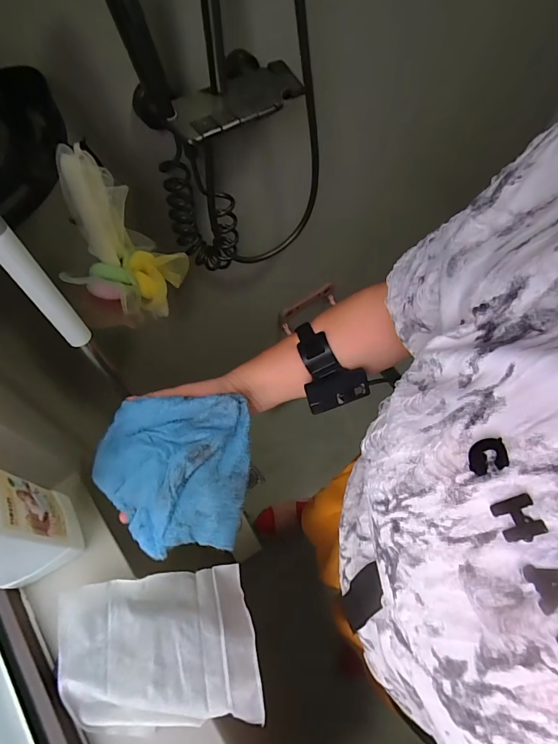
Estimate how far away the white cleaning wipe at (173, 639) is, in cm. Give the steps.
Opposite edges: (58, 649), (256, 649)
Real span: about 21.0 cm
Span in the image = 256 - 58 = 198 px
Focal length: about 390 px
Depth = focal length * real span / span in the image = 390 * 21.0 / 198 = 41.4 cm
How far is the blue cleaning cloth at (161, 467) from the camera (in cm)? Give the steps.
Opposite edges: (161, 397), (161, 561)
Real span: about 17.6 cm
Span in the image = 561 - 397 = 164 px
Depth = focal length * real span / span in the image = 390 * 17.6 / 164 = 41.9 cm
